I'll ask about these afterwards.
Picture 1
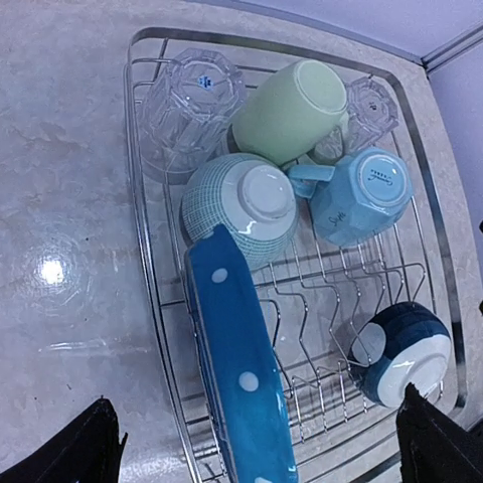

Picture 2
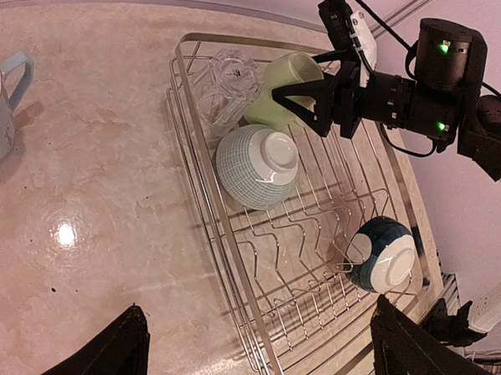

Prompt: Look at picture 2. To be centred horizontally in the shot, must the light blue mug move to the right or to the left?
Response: right

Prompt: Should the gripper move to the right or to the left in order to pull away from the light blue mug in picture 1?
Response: left

